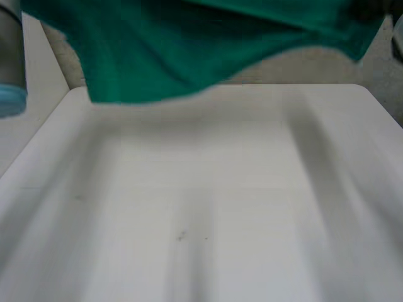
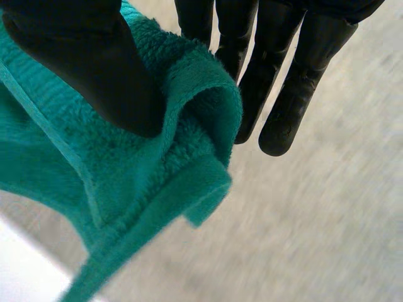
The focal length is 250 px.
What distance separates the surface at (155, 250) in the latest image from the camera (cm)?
Close to 56.6 cm.

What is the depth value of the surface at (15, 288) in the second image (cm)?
Close to 45.6 cm.

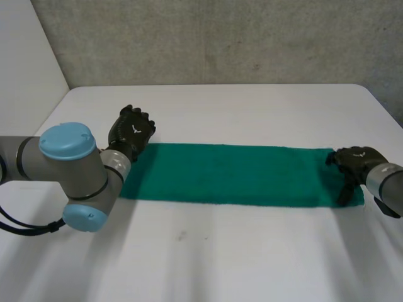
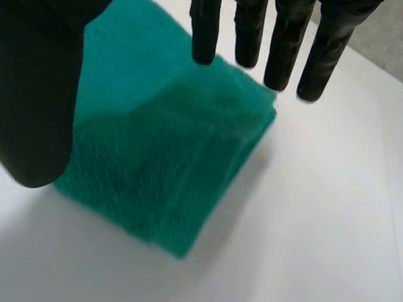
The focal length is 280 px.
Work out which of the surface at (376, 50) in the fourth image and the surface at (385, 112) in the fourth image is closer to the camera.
The closer one is the surface at (385, 112) in the fourth image.

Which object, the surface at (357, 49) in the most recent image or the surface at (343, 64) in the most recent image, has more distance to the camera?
The surface at (357, 49) in the most recent image is further.

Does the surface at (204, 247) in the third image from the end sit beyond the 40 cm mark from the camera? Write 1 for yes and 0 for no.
1

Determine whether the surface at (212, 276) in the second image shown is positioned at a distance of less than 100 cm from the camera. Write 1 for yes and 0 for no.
1

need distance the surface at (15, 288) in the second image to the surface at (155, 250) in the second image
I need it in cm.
About 26.4 cm apart.

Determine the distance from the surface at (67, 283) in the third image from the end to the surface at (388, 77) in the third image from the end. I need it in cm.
Just about 84.7 cm.

